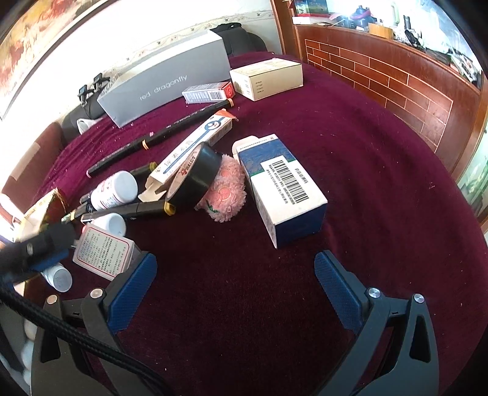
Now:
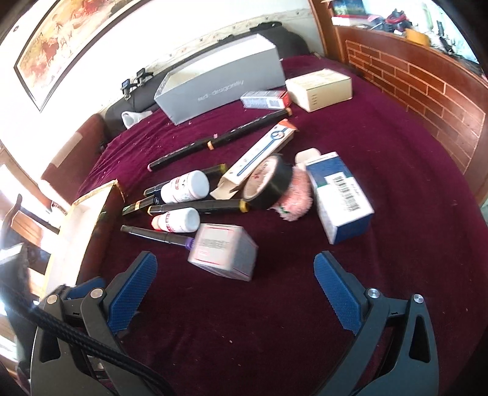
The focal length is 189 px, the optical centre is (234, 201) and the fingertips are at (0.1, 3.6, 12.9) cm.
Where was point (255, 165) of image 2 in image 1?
[184, 159]
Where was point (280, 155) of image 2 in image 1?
[206, 143]
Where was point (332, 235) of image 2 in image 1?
[274, 237]
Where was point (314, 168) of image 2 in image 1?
[248, 154]
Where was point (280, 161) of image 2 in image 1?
[204, 149]
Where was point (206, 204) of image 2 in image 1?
[132, 208]
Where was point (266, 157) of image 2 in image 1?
[195, 148]
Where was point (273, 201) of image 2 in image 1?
[198, 199]
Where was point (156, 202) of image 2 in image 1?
[89, 209]
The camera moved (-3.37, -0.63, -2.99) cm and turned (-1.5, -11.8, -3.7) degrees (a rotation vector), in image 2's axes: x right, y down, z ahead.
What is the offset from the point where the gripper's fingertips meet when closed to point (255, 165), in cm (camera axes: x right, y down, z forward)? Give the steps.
Same point in image 1: (184, 159)
Lens distortion: too large to triangulate
Depth ≈ 21.6 cm
Right of the camera = (x - centre x) * depth / focal length = (255 - 234) * 21.6 / 189 = 2.4 cm
Down from the camera = (y - centre y) * depth / focal length = (165 - 201) * 21.6 / 189 = -4.1 cm
Offset = (right, down, depth) - fingertips = (2.4, -4.1, 21.6) - (0.1, 3.6, 12.9) = (2.3, -7.7, 8.7) cm
Is that point where the fingertips would close? no
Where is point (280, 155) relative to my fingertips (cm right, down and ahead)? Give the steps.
Same point in image 1: (206, 143)
Lens distortion: too large to triangulate
Depth ≈ 17.1 cm
Right of the camera ≈ 4.3 cm
Down from the camera ≈ -4.3 cm
Offset = (right, down, depth) - fingertips = (4.3, -4.3, 17.1) - (0.1, 3.6, 12.9) = (4.2, -7.9, 4.2) cm
Is that point where the fingertips would close? no
